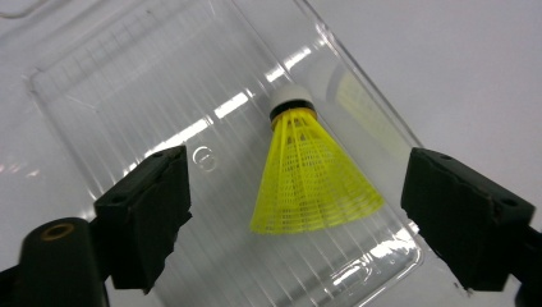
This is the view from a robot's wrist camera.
- Can you tell how far the tray floor at (129, 83) is from the camera, in cm?
- About 18.6 cm
- What's the depth of the shuttlecock at (309, 173) in this frame, in cm?
- About 15.9 cm
- Work out which of point (299, 212) and point (60, 79) is closer to the camera.
- Point (299, 212)
- Guess how far point (260, 233) is from the lens. (in cm)
- About 17.2 cm
- How far away from the viewer does point (344, 206) sit, in cm?
- About 16.0 cm
- What is the distance between the camera and point (331, 282), in cm?
- About 16.8 cm
- Find the distance between the tray floor at (129, 83) and the shuttlecock at (309, 173). (in cm)
- About 13.4 cm
- Quick one: depth of point (223, 166), in cm?
- About 17.8 cm
